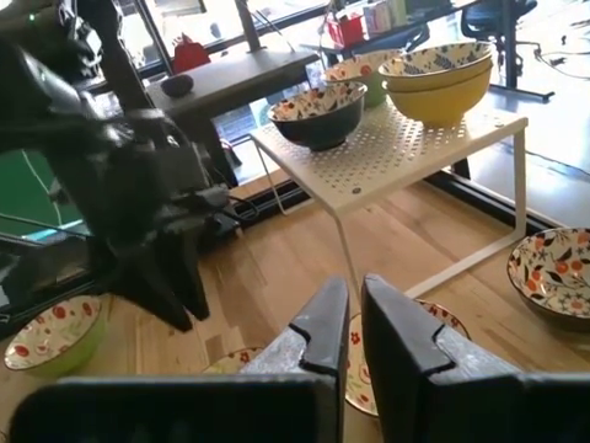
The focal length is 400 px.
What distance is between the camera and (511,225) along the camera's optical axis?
19.58 inches

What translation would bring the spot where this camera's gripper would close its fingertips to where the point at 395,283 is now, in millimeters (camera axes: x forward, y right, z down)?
(372, 106, 57)

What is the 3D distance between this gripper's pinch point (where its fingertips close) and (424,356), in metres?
0.046

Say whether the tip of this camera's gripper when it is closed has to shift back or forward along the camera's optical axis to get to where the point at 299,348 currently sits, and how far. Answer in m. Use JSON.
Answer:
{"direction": "back", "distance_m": 0.043}

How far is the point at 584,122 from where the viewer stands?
233.2 cm

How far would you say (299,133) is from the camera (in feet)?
1.482

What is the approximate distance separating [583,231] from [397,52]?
1.112 ft

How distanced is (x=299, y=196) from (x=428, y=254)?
0.950 ft

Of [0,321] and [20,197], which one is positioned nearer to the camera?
[0,321]

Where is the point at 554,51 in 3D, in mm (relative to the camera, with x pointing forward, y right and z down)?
(3409, 2332, -1528)

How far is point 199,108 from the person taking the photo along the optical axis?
3.487 ft

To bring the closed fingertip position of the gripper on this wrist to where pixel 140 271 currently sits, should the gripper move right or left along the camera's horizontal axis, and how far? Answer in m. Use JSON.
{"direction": "left", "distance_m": 0.129}

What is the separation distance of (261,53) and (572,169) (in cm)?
170.0

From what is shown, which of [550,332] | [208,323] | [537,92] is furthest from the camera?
[537,92]

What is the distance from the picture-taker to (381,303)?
3.32 inches

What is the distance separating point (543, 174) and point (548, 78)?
1.544 metres

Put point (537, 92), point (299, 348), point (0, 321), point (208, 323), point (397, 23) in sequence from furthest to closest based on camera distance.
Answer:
point (537, 92) > point (397, 23) > point (0, 321) > point (208, 323) > point (299, 348)

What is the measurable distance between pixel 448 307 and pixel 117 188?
34.4 cm

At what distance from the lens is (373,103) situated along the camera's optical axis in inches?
22.03

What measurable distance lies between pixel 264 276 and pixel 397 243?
19.3 centimetres

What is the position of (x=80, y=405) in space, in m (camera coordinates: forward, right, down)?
(0.036, -0.019, 0.016)

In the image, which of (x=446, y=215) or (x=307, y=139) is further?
(x=446, y=215)

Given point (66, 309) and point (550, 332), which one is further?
point (66, 309)

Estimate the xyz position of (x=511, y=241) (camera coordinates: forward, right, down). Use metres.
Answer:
(0.475, 0.268, 0.025)

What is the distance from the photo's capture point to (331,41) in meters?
2.305

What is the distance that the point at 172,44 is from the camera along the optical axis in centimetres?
219.5

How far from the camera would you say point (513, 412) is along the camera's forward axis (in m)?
0.037
